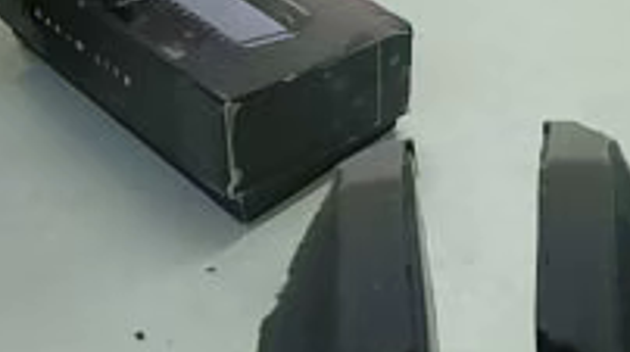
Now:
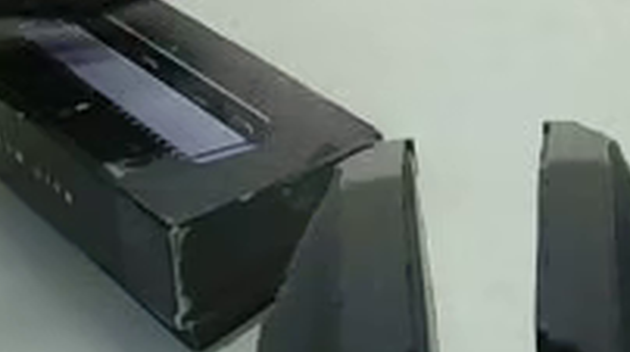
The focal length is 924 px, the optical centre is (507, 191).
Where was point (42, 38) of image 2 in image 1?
out of view
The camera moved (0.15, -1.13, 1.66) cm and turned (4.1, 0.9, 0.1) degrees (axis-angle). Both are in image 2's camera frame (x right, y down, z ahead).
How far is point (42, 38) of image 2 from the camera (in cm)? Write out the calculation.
Same point in image 1: out of view, so can't triangulate
Estimated depth ≈ 22.7 cm
